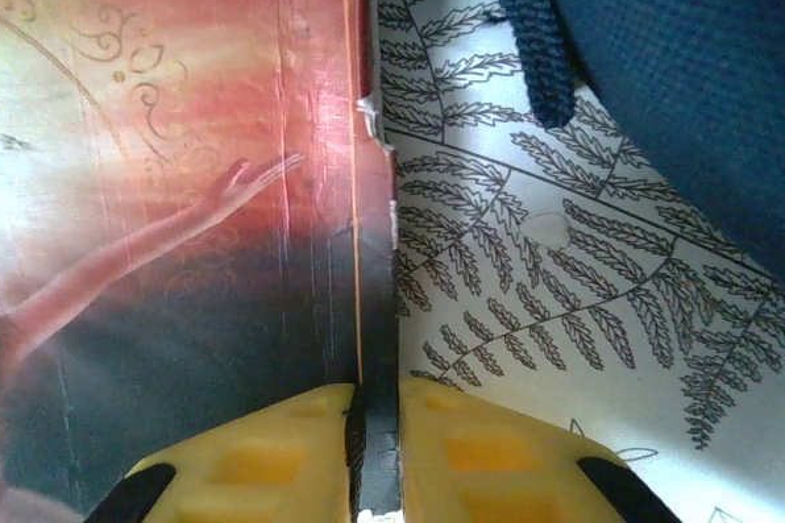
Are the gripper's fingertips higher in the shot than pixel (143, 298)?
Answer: no
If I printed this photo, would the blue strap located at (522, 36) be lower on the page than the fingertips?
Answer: no
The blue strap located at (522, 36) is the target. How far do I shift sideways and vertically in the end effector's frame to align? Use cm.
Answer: right by 2.1 cm, up by 6.3 cm
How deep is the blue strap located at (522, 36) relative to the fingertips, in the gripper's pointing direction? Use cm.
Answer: 0.6 cm
